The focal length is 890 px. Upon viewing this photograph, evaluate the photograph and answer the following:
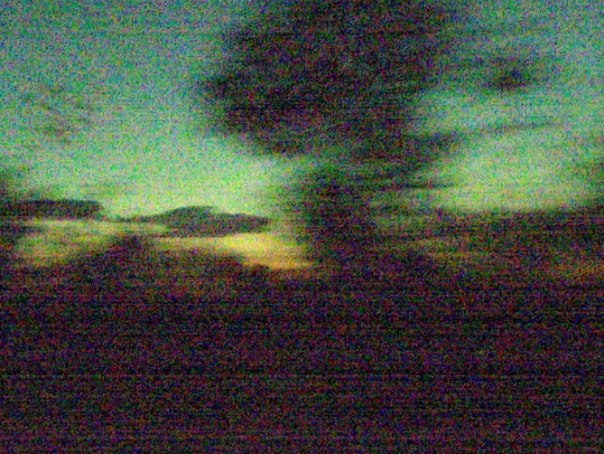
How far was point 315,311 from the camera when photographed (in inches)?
690

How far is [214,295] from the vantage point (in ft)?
63.8

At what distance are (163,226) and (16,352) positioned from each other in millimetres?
4879

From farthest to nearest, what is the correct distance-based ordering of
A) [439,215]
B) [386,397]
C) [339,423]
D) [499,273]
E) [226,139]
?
[226,139], [439,215], [499,273], [386,397], [339,423]

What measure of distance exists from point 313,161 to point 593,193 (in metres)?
5.56

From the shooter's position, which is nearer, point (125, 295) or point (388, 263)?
point (388, 263)

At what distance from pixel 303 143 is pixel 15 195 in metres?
8.26

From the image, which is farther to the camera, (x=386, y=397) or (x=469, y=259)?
(x=469, y=259)

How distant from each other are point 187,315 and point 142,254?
177cm

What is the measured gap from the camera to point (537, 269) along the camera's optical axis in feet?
53.3

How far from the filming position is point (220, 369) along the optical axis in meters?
18.4

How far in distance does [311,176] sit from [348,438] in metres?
6.22

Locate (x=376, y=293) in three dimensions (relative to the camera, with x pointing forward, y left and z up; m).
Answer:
(18.23, -1.48, -1.32)

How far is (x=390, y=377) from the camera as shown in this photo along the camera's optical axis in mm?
16568

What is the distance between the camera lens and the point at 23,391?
15.8 m

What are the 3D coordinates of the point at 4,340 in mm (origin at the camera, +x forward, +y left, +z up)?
(21894, 7611, -2764)

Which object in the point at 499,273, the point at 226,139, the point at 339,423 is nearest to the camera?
the point at 339,423

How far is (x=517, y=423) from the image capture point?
11.5 m

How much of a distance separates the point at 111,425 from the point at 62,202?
9.15 metres

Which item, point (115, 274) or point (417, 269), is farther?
point (115, 274)

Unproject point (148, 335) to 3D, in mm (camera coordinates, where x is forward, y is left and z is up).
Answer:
(19562, 3467, -2334)

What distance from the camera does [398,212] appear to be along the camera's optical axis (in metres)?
18.6

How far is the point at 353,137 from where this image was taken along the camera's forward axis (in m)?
19.1
